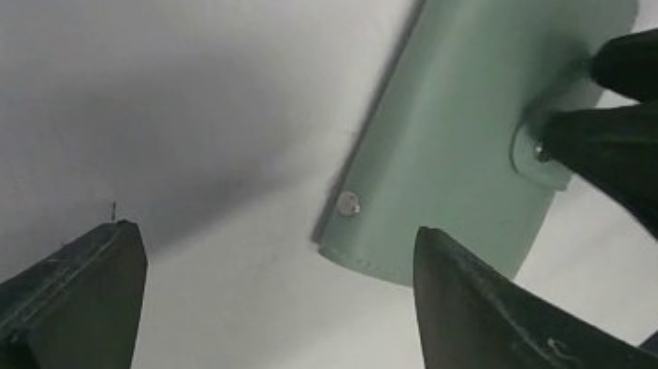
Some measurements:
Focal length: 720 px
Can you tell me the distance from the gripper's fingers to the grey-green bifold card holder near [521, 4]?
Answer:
0.094 metres
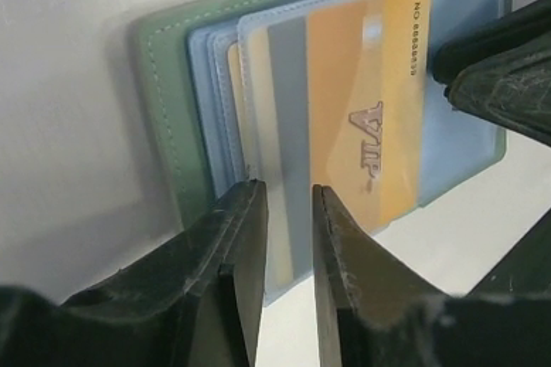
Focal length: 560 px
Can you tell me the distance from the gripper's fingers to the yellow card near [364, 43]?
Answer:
0.053 metres
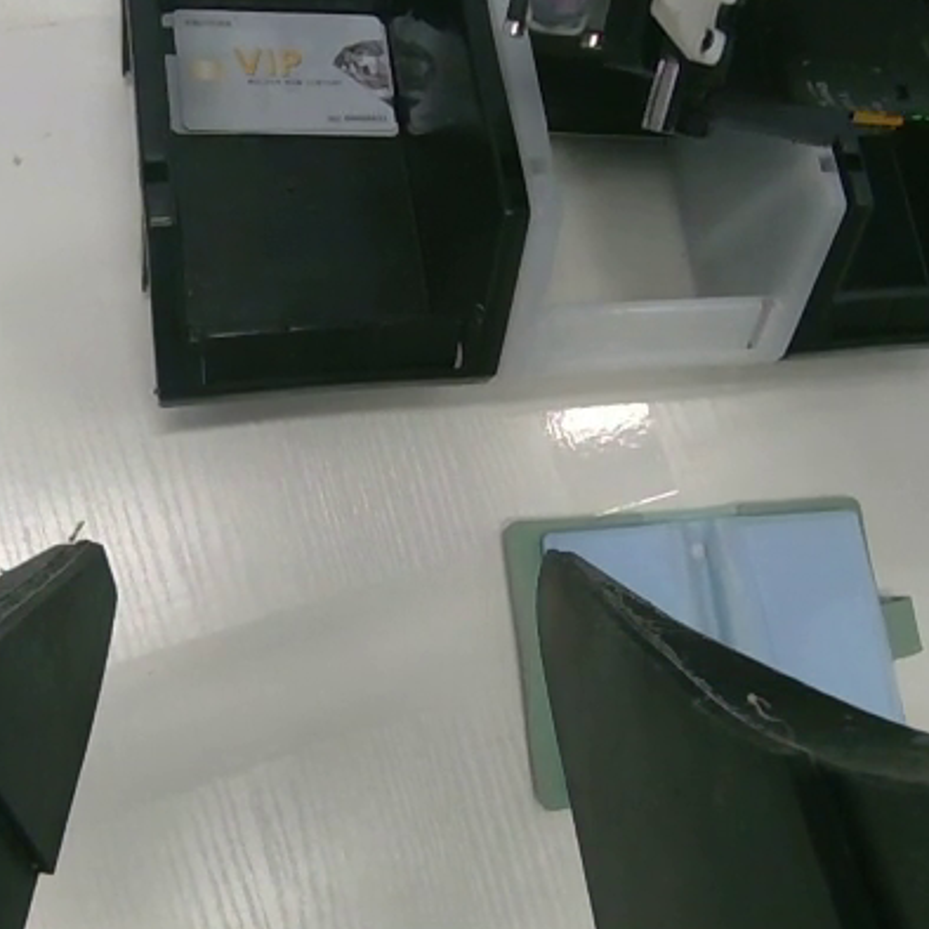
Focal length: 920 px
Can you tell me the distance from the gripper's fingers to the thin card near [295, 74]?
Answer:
0.291 metres
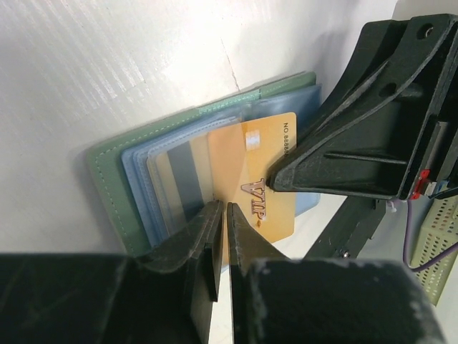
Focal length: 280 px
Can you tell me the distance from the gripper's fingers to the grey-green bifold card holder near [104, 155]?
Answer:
0.065 metres
